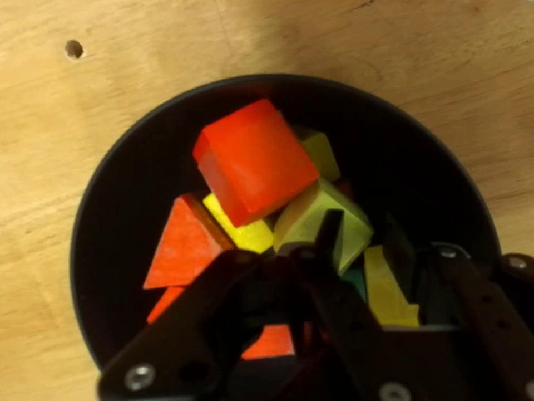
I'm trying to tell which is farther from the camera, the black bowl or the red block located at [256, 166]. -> Out of the black bowl and the red block located at [256, 166], the one further from the camera is the black bowl.
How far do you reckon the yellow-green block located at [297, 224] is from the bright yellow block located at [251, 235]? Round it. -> Straight-line distance, the yellow-green block located at [297, 224] to the bright yellow block located at [251, 235]: 3cm.
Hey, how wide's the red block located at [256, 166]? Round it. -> Width-wise, the red block located at [256, 166] comes in at 4cm.
